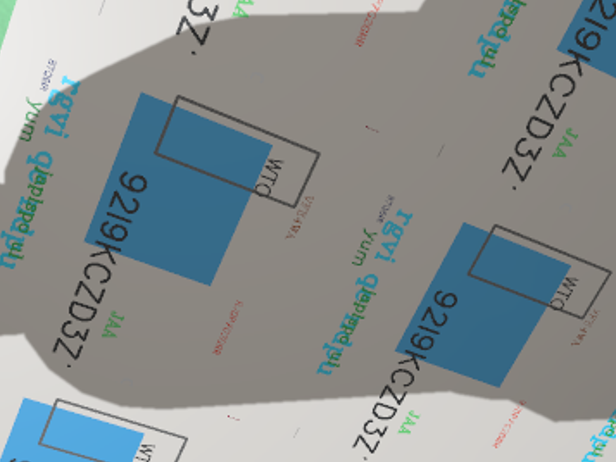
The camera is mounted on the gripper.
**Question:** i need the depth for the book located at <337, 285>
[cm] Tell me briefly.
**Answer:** About 12.6 cm from the camera.

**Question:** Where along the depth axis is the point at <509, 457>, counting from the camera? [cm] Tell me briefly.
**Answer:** Somewhere near 14.2 cm.

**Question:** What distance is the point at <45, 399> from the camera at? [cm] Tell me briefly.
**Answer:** Close to 12.6 cm.

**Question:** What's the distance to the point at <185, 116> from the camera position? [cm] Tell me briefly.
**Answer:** Close to 11.4 cm.

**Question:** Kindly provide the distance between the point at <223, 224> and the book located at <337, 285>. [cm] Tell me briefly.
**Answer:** Somewhere around 2.0 cm.

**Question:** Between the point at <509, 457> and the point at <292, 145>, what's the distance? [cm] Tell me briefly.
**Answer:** It comes to 6.6 cm.

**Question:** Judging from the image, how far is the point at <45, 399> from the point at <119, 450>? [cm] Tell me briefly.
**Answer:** roughly 1.5 cm

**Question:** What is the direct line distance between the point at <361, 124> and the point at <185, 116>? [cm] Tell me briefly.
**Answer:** 2.4 cm

